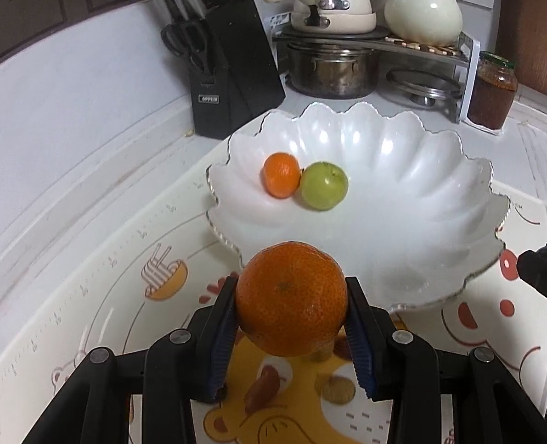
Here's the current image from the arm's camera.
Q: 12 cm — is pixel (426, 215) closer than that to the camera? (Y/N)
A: N
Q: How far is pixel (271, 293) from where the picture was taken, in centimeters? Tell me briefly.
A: 9.4 cm from the camera.
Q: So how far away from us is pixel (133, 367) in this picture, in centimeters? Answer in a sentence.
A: I'd say 6.8 cm.
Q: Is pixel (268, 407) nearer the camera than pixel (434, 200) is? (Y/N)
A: Y
